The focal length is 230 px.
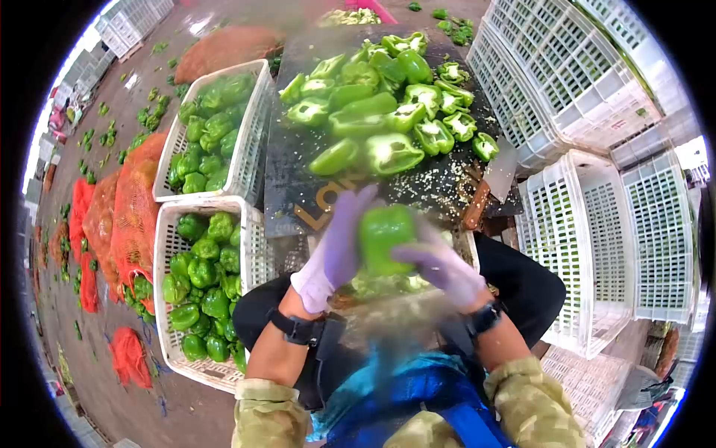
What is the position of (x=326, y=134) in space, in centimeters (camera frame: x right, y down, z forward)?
(-8.7, -23.8, 47.9)

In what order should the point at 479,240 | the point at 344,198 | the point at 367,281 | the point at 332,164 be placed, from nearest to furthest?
1. the point at 344,198
2. the point at 332,164
3. the point at 367,281
4. the point at 479,240

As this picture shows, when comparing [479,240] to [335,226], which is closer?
[335,226]

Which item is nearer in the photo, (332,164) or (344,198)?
(344,198)

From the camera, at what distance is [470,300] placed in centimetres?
28.1

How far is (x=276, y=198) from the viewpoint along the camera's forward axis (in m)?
0.461

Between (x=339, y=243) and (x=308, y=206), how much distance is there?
21.4 centimetres

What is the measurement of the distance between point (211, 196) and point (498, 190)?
0.705 metres

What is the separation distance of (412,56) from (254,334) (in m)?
0.682

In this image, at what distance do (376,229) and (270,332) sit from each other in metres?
0.191

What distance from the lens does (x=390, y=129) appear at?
44.5 cm

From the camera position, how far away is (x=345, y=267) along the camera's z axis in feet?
0.977

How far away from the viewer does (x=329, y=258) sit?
27.6 centimetres

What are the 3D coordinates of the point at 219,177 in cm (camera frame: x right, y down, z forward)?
(-44.3, -18.9, 57.6)

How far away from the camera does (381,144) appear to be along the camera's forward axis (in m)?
0.432

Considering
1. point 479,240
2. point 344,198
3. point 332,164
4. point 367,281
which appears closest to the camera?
point 344,198

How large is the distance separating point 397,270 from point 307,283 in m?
0.113

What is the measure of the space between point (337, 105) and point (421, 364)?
1.872ft

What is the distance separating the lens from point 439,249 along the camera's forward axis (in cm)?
28.2

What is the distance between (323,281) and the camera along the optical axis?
0.281 m

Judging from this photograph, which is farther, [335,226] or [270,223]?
[270,223]

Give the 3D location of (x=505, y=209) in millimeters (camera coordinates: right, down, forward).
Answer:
(327, -71, 463)

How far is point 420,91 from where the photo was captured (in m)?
0.439
